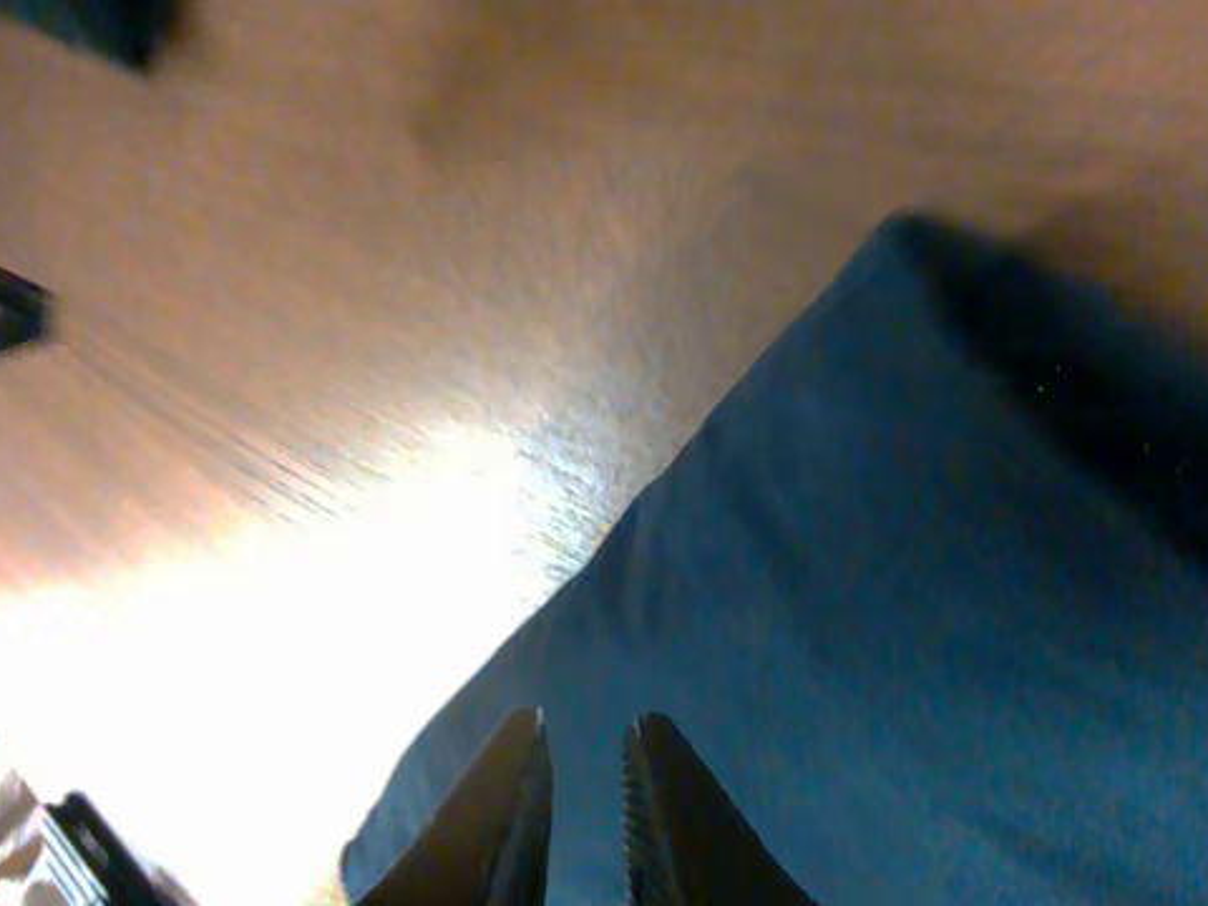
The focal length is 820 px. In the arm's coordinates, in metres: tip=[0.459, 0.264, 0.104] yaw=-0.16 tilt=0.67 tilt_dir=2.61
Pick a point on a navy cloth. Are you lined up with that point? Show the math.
Navy cloth: pixel (985, 590)
Where the gripper would land if lowered vertically: (876, 533)
Offset right in the image: about 0.023 m
Offset up in the image: about -0.009 m
Image right, in the arm's axes = (cos(yaw), sin(yaw)) = (cos(-0.16), sin(-0.16)) = (0.987, -0.159)
Image up, in the arm's axes = (-sin(yaw), cos(yaw)) = (0.159, 0.987)
Move = offset right * image right + offset up * image up = 0.023 * (0.987, -0.159) + (-0.009) * (0.159, 0.987) = (0.021, -0.013) m
Target = tip + move = (0.459, 0.264) + (0.021, -0.013) = (0.480, 0.251) m
Length of the move = sqrt(0.021^2 + (-0.013)^2) = 0.025 m
Lined up (within 0.02 m)? 0.025 >= 0.02, so no
